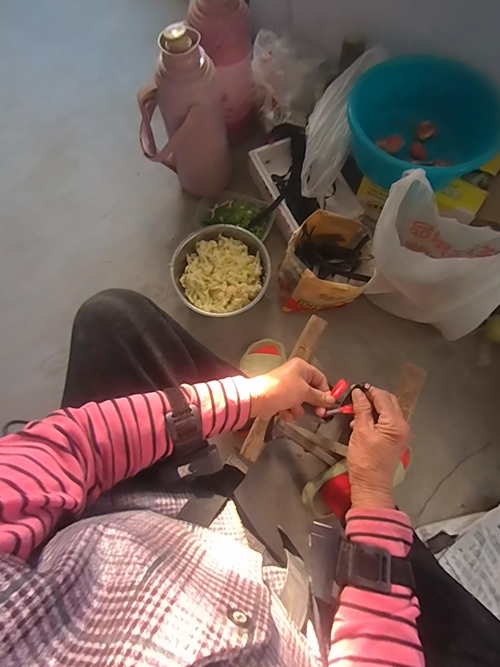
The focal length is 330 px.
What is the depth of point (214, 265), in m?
0.82
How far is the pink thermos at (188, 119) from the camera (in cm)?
78.8
